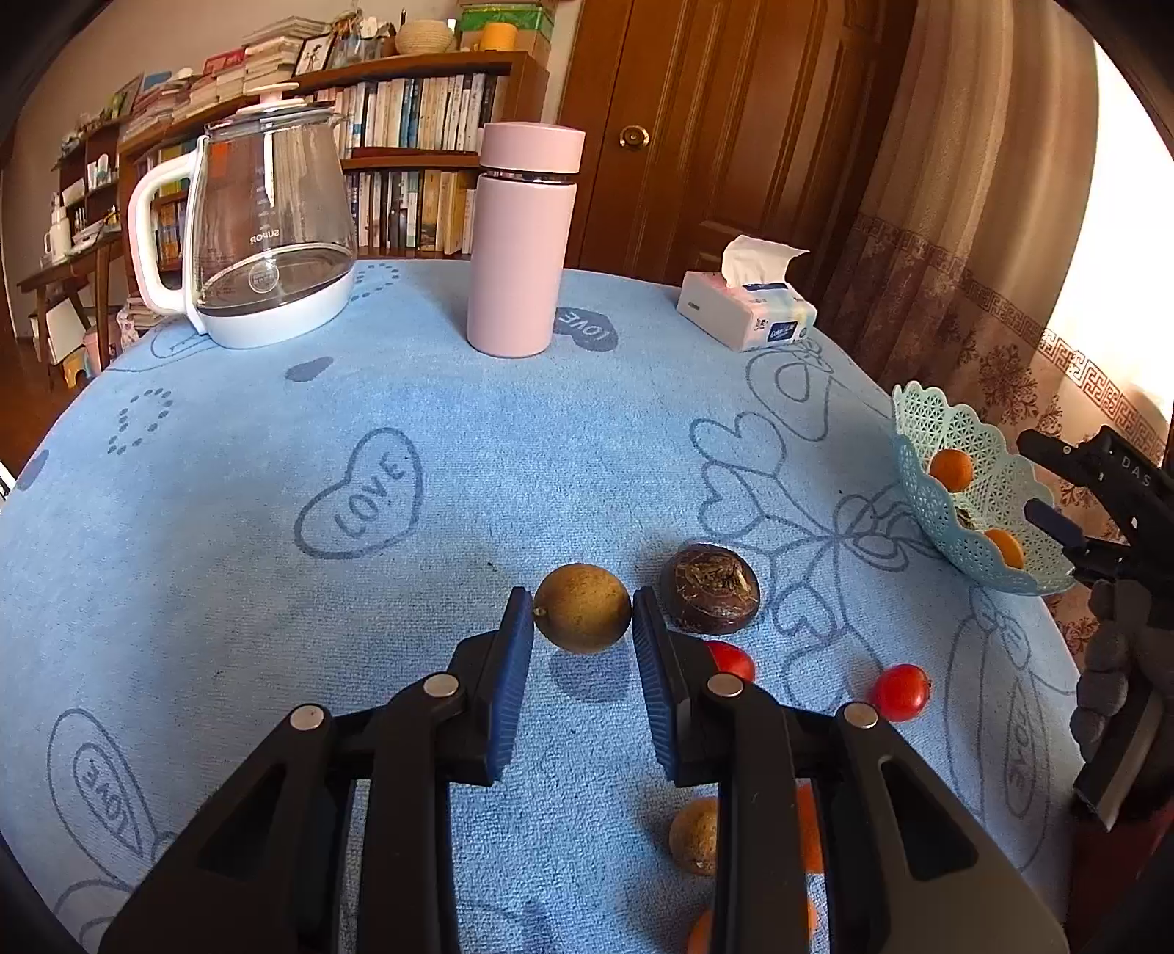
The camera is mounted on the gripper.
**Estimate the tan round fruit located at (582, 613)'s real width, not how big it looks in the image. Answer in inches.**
around 1.1 in

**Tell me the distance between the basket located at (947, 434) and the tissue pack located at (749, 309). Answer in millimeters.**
around 222 mm

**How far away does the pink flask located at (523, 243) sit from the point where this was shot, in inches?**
around 10.0 in

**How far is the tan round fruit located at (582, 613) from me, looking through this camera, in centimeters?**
around 11.8 cm

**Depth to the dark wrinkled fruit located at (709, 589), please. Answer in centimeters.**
around 16.8 cm

